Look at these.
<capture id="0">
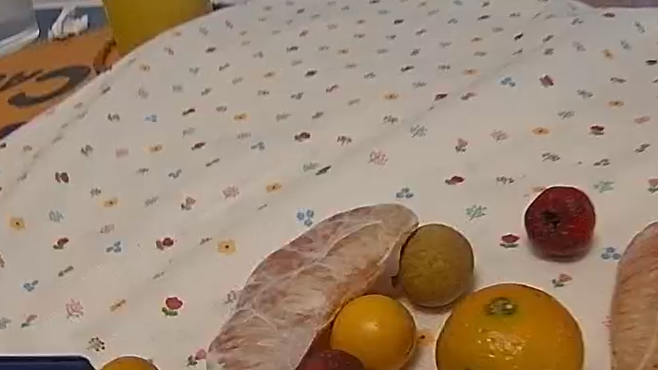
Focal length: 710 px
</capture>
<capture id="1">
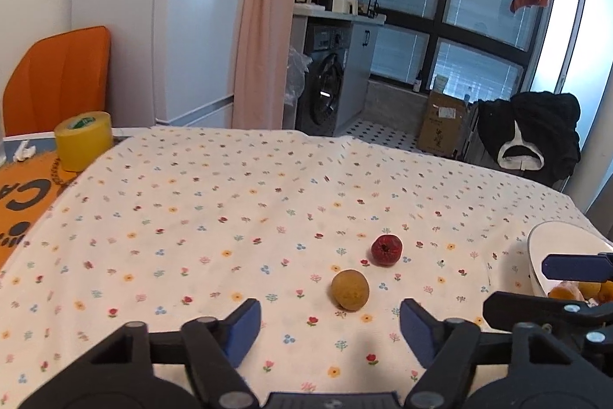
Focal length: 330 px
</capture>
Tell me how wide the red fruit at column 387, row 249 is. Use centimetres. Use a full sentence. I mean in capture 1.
The red fruit at column 387, row 249 measures 2.5 centimetres across.
